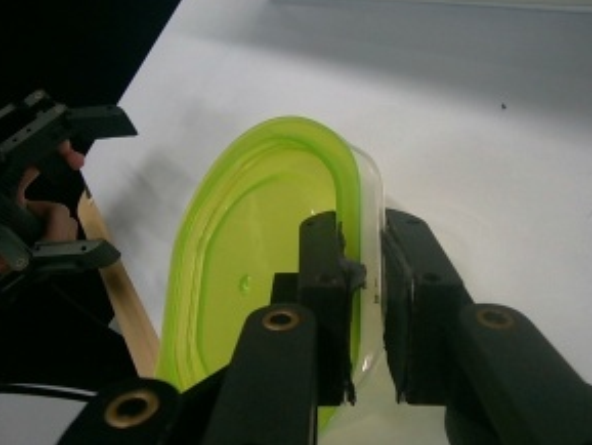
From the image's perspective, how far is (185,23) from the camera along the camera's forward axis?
1.489ft

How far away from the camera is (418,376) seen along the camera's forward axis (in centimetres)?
7.8

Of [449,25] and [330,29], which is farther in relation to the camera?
[330,29]

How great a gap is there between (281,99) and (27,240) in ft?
0.642

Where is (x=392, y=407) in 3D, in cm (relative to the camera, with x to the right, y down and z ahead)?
(3.5, 6.7, 16.0)

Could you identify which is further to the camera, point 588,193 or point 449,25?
point 449,25

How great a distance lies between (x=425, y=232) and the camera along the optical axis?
0.098 m

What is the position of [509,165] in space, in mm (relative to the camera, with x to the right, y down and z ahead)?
(79, -21, 160)

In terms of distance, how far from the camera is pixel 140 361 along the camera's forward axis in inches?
12.77

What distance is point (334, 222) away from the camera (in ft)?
0.370

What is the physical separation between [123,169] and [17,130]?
118 mm

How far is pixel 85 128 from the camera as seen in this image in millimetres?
301

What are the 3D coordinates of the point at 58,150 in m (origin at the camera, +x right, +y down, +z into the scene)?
(-0.158, -0.048, 0.305)

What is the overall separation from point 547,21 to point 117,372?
1.714 feet

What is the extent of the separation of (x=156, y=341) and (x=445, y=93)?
245mm

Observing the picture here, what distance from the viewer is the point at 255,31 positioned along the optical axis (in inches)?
13.34

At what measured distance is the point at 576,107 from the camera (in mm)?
150

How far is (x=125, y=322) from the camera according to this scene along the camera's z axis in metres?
0.355

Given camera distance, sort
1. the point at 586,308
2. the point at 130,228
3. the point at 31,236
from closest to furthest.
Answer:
the point at 586,308
the point at 31,236
the point at 130,228

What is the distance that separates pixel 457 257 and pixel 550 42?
0.091 m

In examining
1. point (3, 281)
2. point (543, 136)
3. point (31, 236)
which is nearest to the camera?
point (543, 136)

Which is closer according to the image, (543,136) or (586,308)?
(586,308)

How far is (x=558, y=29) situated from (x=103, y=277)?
15.30 inches
